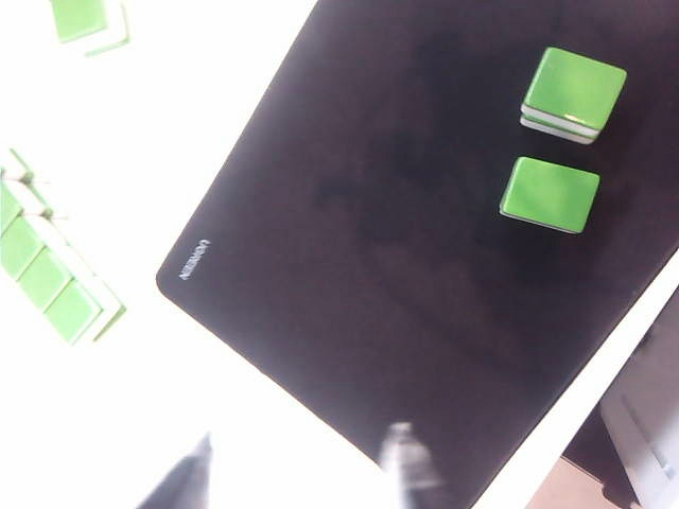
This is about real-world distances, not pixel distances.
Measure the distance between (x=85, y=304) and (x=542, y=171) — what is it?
0.318 meters

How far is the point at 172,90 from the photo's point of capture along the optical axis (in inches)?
14.65

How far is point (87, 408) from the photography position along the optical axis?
1.326ft

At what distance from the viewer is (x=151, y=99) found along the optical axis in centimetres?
37.7

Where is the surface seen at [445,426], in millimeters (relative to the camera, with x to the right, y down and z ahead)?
(66, 117, 329)

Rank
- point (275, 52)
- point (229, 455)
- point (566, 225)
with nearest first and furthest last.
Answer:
point (566, 225), point (275, 52), point (229, 455)

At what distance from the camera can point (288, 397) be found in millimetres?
360

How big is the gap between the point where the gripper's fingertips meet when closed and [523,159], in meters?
0.225

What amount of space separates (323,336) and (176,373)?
5.01 inches

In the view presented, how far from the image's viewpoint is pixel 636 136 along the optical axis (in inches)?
11.57

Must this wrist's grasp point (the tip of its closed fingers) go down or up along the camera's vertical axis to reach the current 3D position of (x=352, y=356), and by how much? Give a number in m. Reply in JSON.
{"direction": "down", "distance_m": 0.034}

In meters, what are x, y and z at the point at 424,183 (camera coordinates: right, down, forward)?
(0.052, -0.049, 0.326)

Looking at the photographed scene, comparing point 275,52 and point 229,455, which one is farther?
point 229,455

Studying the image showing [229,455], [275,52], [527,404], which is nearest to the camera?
[527,404]

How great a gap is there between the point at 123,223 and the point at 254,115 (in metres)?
0.140

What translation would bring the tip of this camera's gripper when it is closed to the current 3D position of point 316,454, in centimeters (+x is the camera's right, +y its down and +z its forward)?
(-1.4, 10.9, 26.1)

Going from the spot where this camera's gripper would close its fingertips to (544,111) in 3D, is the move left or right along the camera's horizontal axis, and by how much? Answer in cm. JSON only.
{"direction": "right", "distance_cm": 11.7}

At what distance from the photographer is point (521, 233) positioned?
31.2cm

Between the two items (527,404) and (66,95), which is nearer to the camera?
(527,404)

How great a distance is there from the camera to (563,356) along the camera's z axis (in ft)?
1.014

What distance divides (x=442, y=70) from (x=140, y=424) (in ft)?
1.164

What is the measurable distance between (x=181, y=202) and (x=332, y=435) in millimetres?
210

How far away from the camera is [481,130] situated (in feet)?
1.034

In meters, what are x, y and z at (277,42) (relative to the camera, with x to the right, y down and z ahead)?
(-0.051, -0.154, 0.350)

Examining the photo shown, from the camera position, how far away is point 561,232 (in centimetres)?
30.6

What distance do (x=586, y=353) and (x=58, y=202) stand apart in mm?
411

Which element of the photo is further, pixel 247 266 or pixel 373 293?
pixel 247 266
